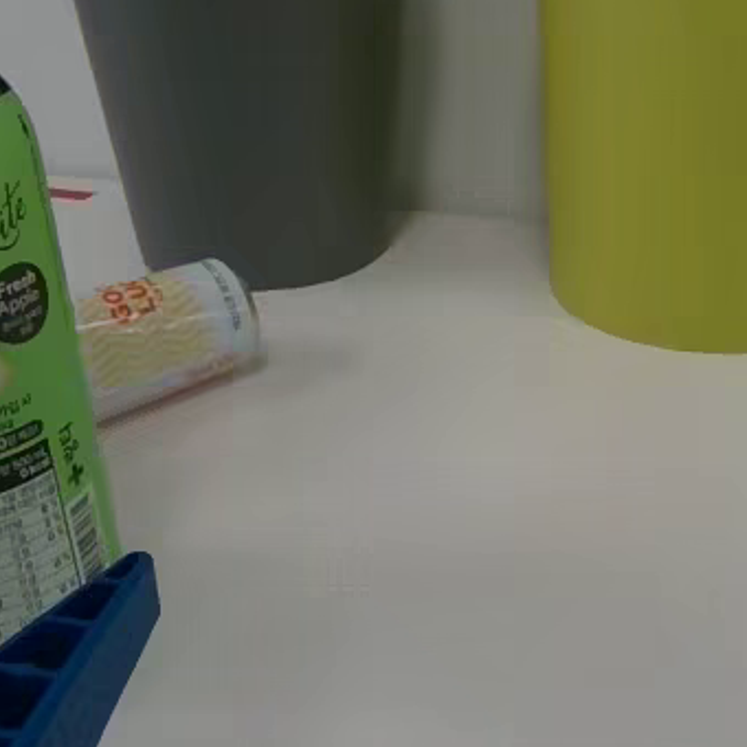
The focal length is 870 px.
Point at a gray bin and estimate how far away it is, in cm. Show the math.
Pixel: (242, 49)
Edges: (90, 63), (397, 71)
Size in the image = sqrt((397 - 90)^2 + (71 - 63)^2) = 307 px
Real size: about 16.5 cm
Depth = focal length * real size / size in the image = 870 * 16.5 / 307 = 46.8 cm
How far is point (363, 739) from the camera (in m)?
0.232
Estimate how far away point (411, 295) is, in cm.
49.2
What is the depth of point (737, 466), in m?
0.348
